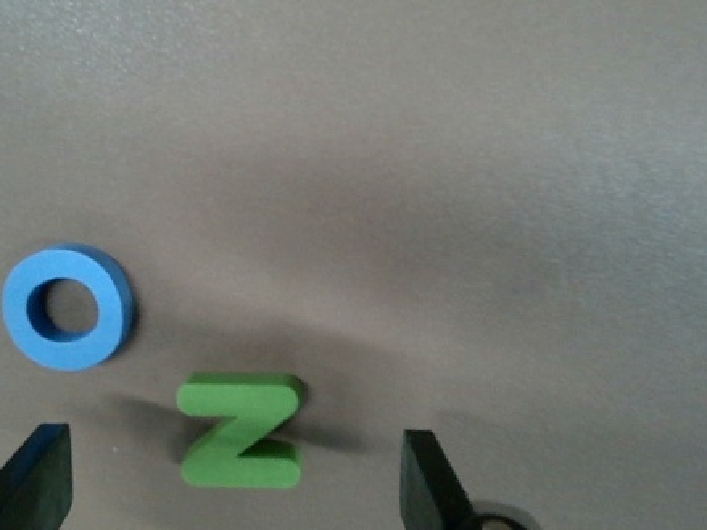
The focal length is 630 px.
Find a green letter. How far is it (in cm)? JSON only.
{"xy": [229, 455], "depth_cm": 16.2}
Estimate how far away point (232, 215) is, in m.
0.159
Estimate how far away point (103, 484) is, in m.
0.176
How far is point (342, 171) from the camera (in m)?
0.156
